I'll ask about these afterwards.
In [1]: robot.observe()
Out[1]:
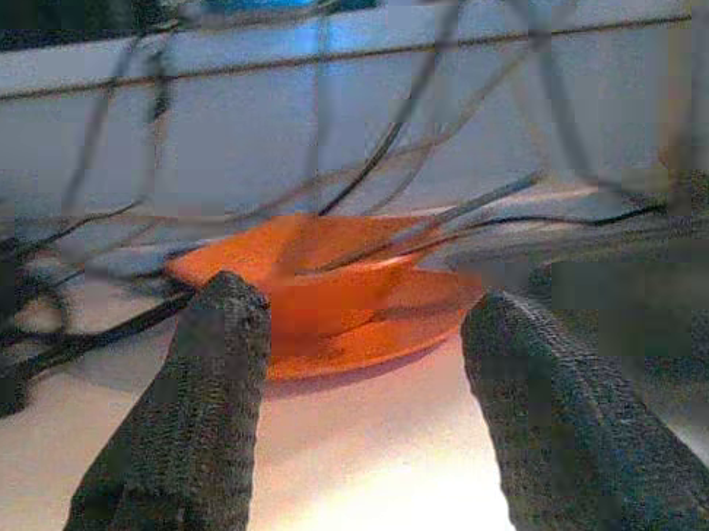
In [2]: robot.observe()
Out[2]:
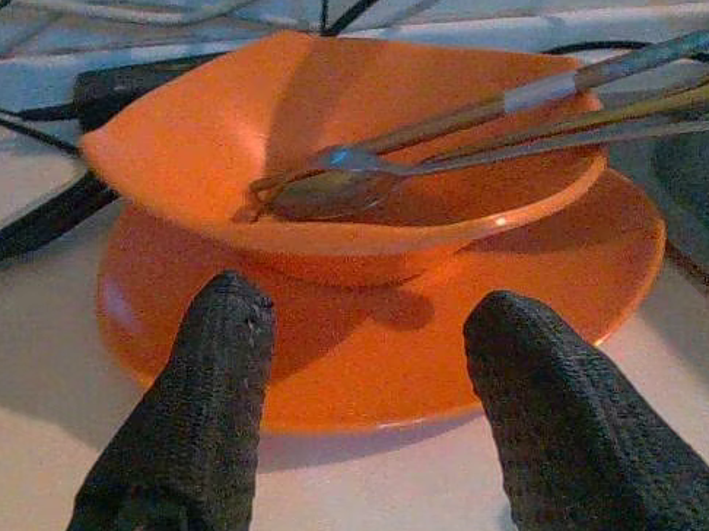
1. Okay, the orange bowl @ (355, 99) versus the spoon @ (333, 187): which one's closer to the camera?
the spoon
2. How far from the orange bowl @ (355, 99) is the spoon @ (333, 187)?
2.5 inches
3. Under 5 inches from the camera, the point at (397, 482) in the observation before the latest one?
no
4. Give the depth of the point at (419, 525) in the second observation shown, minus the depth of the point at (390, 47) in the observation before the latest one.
-16.0 inches
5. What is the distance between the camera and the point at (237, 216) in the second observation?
9.7 inches
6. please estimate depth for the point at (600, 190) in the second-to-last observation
25.2 inches
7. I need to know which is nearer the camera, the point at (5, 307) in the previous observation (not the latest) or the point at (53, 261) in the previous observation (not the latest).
the point at (5, 307) in the previous observation (not the latest)
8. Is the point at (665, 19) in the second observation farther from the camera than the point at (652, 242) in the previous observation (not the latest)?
no
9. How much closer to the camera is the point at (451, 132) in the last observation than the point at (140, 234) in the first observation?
13.1 inches
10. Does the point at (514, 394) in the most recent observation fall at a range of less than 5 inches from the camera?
yes
